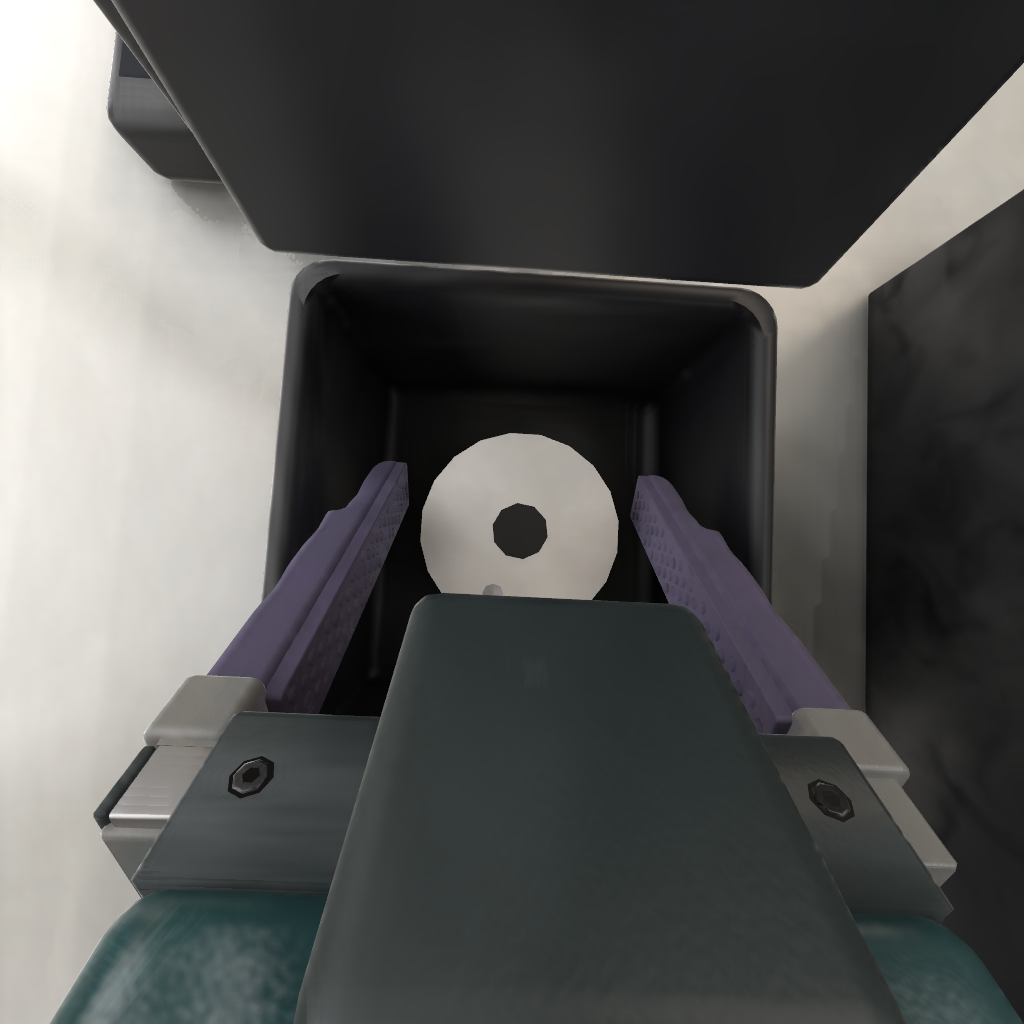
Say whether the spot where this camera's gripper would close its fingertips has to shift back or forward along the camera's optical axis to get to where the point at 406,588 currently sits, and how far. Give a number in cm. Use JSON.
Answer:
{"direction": "forward", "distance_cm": 5.7}

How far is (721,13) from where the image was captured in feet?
0.234

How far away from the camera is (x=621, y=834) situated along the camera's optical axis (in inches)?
1.18

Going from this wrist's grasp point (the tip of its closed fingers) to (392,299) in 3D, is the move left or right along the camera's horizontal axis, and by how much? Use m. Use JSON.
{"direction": "left", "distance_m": 0.042}

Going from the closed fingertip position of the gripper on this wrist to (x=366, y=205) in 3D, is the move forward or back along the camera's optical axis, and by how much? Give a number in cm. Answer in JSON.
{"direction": "back", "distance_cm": 6.1}

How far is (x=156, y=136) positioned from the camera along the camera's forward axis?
0.693 ft

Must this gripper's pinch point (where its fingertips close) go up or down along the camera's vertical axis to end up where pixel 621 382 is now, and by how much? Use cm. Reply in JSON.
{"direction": "up", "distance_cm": 5.1}

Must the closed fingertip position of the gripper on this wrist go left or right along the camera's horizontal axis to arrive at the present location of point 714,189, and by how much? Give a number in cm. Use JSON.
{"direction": "right", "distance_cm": 4.0}

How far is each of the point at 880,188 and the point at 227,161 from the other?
13.7 centimetres

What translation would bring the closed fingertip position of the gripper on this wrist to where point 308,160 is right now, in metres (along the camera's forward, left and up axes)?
(-0.071, 0.046, 0.066)

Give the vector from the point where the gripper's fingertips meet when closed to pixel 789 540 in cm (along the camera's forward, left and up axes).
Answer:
(7.1, -13.9, -2.3)

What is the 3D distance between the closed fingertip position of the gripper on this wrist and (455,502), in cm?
2.9

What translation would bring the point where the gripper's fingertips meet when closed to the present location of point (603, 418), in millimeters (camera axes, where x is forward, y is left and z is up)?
(65, -42, 39)

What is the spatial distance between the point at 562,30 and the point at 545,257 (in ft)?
0.154

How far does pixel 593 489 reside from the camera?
0.498 feet

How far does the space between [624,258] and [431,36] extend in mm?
61

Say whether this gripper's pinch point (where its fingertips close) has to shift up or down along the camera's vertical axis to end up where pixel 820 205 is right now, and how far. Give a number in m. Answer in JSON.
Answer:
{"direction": "up", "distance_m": 0.059}

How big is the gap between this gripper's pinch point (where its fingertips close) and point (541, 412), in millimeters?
77

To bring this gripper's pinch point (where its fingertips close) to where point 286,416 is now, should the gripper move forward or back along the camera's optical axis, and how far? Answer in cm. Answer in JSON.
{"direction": "back", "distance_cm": 3.2}

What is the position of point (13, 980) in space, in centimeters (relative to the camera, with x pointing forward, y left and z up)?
(21.7, 23.1, -21.7)
